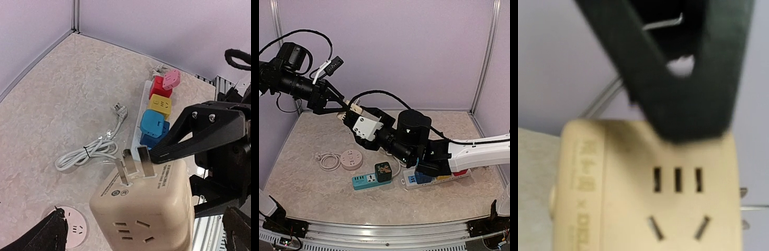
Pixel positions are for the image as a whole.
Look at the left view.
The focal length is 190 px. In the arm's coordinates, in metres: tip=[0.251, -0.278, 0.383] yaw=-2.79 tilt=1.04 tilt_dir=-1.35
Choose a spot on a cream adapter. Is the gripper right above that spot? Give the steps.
Cream adapter: at (146, 213)
Spot straight below the gripper: (143, 221)
Error right in the image ≈ -0.001 m
Error up in the image ≈ 0.003 m
Image right, in the arm's axes = (cos(yaw), sin(yaw)) = (cos(-2.79), sin(-2.79)) = (-0.939, -0.344)
Image up, in the arm's axes = (-sin(yaw), cos(yaw)) = (0.344, -0.939)
Move = error right × image right + error up × image up = -0.001 × (-0.939, -0.344) + 0.003 × (0.344, -0.939) = (0.002, -0.002) m
New position = tip + move = (0.251, -0.278) + (0.002, -0.002) = (0.253, -0.280) m
Distance to move = √(0.002² + (-0.002)²) = 0.003 m
Lined up (within 0.02 m)? 0.003 < 0.02, so yes
